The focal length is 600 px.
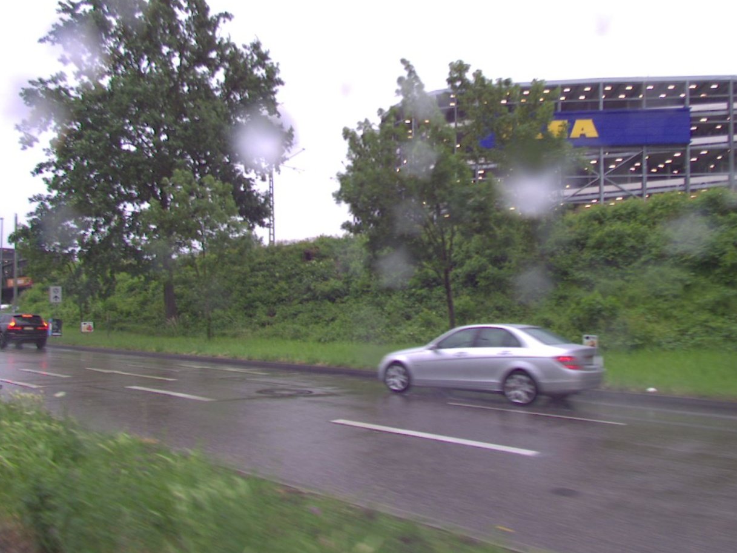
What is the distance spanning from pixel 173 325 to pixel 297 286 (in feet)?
27.3

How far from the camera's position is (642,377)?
31.2 ft

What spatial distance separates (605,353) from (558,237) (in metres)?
19.1

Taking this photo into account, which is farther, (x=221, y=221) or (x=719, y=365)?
(x=221, y=221)

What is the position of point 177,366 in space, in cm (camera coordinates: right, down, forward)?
(-720, 330, 2266)

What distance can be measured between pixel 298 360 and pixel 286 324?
13.0 meters

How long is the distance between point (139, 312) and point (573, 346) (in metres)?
40.3

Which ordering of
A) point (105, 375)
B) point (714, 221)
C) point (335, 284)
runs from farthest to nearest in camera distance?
point (335, 284), point (714, 221), point (105, 375)

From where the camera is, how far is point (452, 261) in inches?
751

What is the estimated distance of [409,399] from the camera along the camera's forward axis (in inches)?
621

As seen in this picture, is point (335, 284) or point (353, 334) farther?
point (335, 284)

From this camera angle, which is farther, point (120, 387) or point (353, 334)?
point (353, 334)

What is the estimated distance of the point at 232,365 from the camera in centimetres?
2027

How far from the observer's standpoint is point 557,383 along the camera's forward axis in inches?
393

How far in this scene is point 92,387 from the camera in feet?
43.4

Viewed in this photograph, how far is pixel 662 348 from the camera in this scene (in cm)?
1736

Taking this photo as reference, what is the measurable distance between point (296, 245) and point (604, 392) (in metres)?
35.7

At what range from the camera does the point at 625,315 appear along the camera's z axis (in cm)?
2057

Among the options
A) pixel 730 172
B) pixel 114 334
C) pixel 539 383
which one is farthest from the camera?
pixel 730 172

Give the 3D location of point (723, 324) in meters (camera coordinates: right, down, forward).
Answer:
(9.70, 1.28, 16.41)

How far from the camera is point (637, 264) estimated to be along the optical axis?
78.7 feet

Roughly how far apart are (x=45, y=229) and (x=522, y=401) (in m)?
34.3

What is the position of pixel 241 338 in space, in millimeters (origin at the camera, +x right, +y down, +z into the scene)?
(-6537, 3108, 31213)
